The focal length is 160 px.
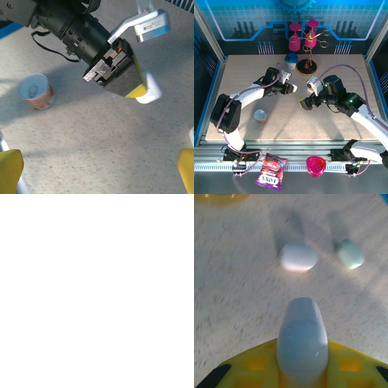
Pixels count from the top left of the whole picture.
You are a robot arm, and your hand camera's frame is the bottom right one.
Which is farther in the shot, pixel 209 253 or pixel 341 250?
pixel 341 250

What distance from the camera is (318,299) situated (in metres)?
0.257

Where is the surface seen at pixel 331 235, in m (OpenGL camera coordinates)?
(0.084, 0.115, -0.319)

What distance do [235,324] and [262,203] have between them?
208mm

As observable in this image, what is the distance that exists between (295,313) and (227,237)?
0.199m

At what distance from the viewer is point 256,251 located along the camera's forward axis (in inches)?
9.38

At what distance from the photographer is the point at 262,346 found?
0.072 m

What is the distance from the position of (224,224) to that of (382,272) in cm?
33.9

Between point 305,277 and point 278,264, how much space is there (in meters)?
0.049

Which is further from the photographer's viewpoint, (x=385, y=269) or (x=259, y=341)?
(x=385, y=269)

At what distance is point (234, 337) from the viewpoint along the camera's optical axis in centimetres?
19.1

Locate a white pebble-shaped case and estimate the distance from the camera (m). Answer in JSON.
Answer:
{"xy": [298, 256], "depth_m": 0.234}

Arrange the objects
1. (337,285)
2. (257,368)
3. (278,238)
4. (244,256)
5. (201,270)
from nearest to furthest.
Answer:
(257,368) → (201,270) → (244,256) → (278,238) → (337,285)

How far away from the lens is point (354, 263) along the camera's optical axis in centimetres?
29.3

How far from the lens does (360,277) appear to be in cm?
31.7

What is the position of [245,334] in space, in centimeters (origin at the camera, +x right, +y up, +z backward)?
(-5.6, -5.3, -19.7)

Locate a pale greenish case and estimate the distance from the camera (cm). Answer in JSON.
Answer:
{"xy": [351, 253], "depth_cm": 29.2}

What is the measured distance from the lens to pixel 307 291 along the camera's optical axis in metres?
0.253

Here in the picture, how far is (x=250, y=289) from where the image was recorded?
21.7 centimetres
